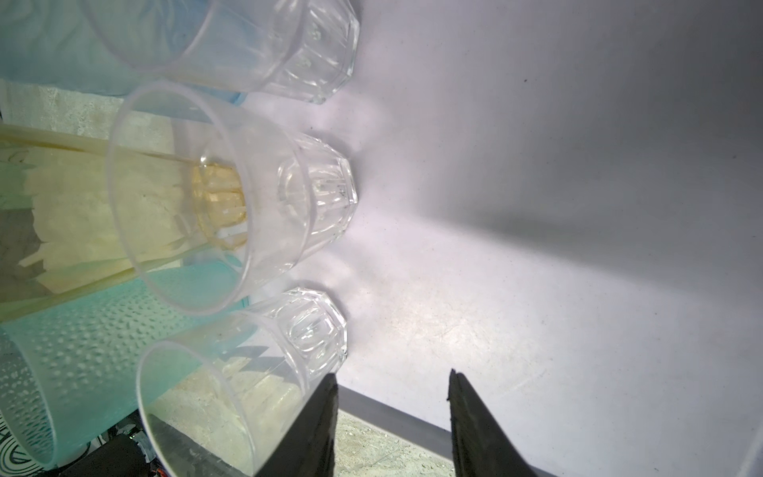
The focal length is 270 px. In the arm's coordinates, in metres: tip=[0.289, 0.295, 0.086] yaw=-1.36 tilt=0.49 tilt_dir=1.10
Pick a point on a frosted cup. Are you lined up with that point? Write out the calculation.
Frosted cup: pixel (258, 197)
Spot straight below the gripper: (436, 302)
Error right in the image: about -0.044 m
Error up in the image: about 0.062 m
Image right, in the arm's axes = (cos(yaw), sin(yaw)) = (cos(-1.36), sin(-1.36)) = (0.209, -0.978)
Image up, in the arm's axes = (-sin(yaw), cos(yaw)) = (0.978, 0.209)
Move = error right * image right + error up * image up = -0.044 * (0.209, -0.978) + 0.062 * (0.978, 0.209) = (0.051, 0.056) m
Target = tip + move = (0.289, 0.295) + (0.051, 0.056) = (0.340, 0.351) m
Length of the move = sqrt(0.051^2 + 0.056^2) = 0.076 m
Lined up (within 0.02 m)? 0.076 >= 0.02, so no
